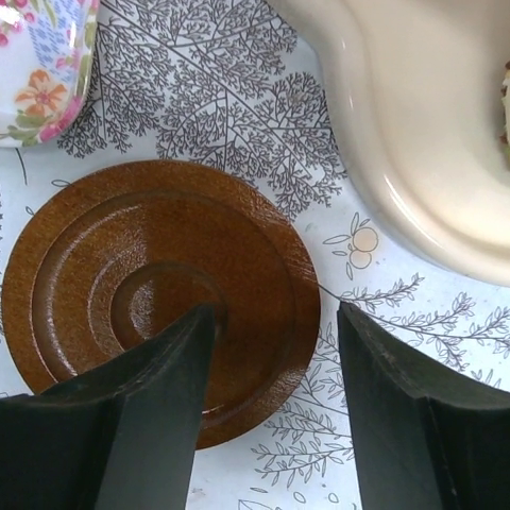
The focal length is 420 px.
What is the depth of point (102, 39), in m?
0.135
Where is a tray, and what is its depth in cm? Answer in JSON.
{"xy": [15, 57], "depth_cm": 13.2}
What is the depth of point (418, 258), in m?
0.165
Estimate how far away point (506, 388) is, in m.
0.183
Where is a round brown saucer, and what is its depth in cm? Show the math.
Pixel: (142, 241)
Edge pixels: (16, 243), (315, 345)
Apparent size = √((315 - 16)² + (345 - 243)²) = 316 px
Real size ≈ 11.1 cm
Distance from the camera = focal length · real size / apparent size = 420 · 11.1 / 316 = 14.8 cm
